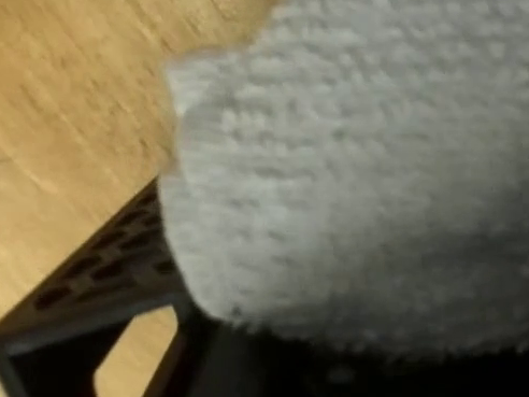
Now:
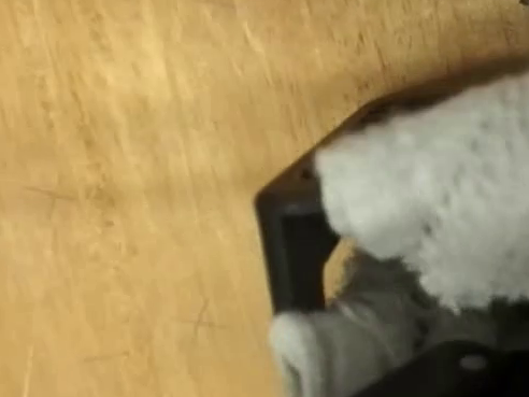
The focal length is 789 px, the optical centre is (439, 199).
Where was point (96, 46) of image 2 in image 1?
out of view
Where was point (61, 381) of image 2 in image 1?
out of view
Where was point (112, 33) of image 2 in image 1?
out of view
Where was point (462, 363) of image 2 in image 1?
on the gripper
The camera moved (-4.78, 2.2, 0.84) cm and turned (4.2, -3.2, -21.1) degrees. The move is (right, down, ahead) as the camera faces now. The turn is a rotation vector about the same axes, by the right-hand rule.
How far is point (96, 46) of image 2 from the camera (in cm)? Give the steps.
Same point in image 1: out of view, so can't triangulate
Depth ≈ 26.5 cm
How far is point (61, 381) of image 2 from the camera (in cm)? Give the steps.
Same point in image 1: out of view, so can't triangulate
Depth ≈ 29.4 cm
